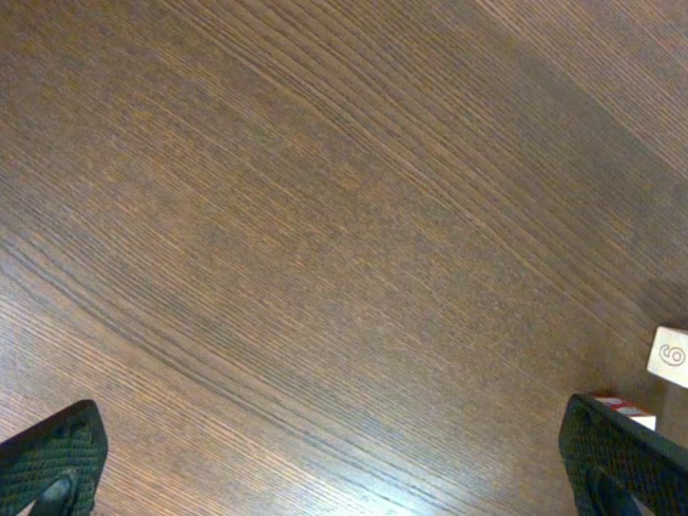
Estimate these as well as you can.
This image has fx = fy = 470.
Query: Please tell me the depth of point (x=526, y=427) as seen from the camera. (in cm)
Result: About 29.6 cm
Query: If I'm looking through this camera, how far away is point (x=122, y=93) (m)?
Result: About 0.244 m
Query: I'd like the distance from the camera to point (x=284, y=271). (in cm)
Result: About 26.5 cm
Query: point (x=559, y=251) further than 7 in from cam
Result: Yes
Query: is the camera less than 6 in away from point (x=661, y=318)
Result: No
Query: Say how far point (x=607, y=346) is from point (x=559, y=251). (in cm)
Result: About 7.1 cm
